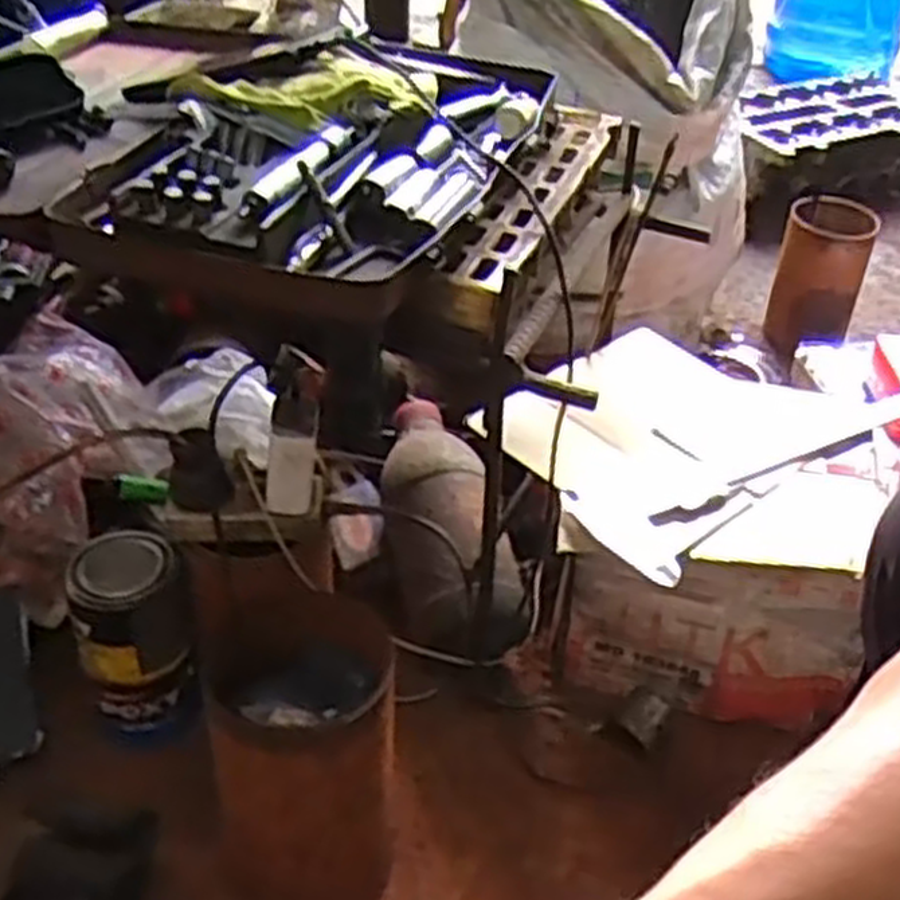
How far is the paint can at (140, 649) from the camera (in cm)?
73.3
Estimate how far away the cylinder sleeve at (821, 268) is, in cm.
126.5
